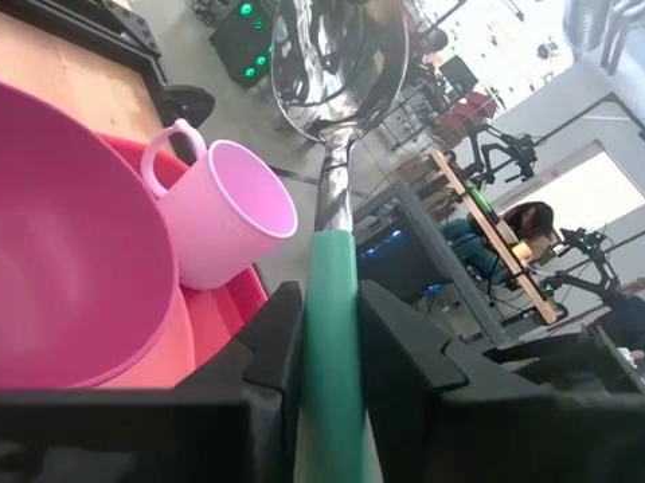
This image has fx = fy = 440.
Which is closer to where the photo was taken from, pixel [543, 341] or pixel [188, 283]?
Pixel [188, 283]

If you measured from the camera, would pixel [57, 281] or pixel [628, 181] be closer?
Pixel [57, 281]

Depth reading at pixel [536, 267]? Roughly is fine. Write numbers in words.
Three hundred eighteen centimetres

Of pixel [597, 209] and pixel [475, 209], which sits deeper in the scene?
Pixel [597, 209]

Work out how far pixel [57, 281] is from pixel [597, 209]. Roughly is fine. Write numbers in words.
Four hundred fifteen centimetres

